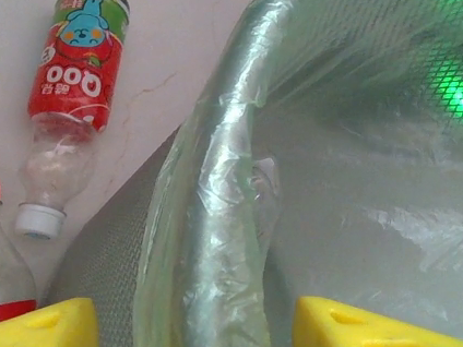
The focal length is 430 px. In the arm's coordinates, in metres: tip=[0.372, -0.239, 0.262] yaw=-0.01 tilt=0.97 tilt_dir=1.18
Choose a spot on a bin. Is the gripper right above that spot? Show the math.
Bin: pixel (203, 226)
Spot straight below the gripper: (194, 319)
Error right in the image ≈ -0.014 m (as if seen from straight overhead; perspective puts the point's pixel right of the landing spot)
Error up in the image ≈ 0.012 m
Image right, in the arm's axes = (cos(yaw), sin(yaw)) = (cos(-0.01), sin(-0.01)) = (1.000, -0.010)
Image up, in the arm's axes = (-sin(yaw), cos(yaw)) = (0.010, 1.000)
Move = error right · image right + error up · image up = -0.014 · (1.000, -0.010) + 0.012 · (0.010, 1.000) = (-0.014, 0.012) m
New position = tip + move = (0.372, -0.239) + (-0.014, 0.012) = (0.358, -0.227) m
Length of the move = √((-0.014)² + 0.012²) = 0.018 m
Lined up (within 0.02 m)? 0.018 < 0.02, so yes
